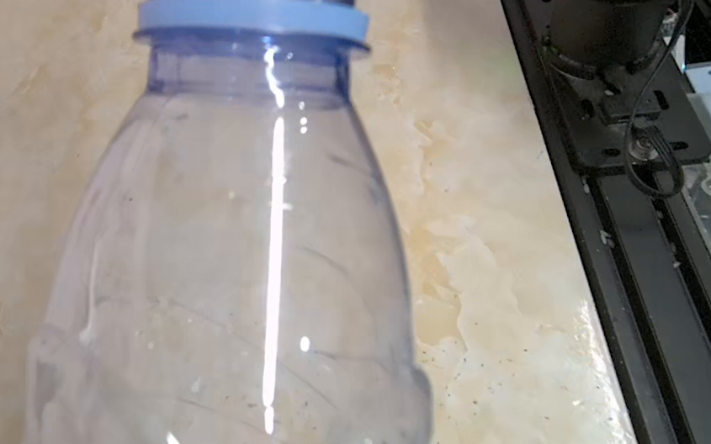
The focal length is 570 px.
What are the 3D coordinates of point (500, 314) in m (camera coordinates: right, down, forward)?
(0.077, 0.049, 0.371)

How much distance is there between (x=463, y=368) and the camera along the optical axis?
35.6cm

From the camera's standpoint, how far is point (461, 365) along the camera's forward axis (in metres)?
0.357

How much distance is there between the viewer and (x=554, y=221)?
40.0cm

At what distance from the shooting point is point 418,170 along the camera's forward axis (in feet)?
1.395

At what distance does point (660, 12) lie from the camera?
40.1 centimetres

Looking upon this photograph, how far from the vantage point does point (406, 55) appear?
48.3cm

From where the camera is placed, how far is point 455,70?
47.1cm

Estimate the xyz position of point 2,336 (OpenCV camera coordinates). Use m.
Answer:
(-0.260, 0.083, 0.375)

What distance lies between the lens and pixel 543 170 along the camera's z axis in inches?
16.52

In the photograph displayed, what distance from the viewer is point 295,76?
0.069 metres
